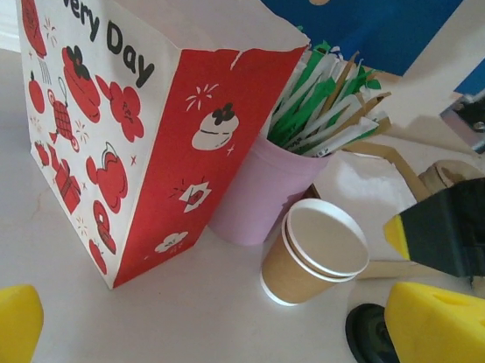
My camera shows the flat black lid; should I move up or down in this frame to point straight at it?
down
right shift needed to reach the red-and-white paper bag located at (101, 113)?
no
Moving forward 6.9cm along where it's aimed, does the hand stay short of the red-and-white paper bag?
yes
left or right to line up w/ the kraft paper cup located at (311, 253)?
right
How far the fingers are from the pink cup located at (264, 196) in cm? Digits only.
27.7
is the gripper right of the flat black lid
no
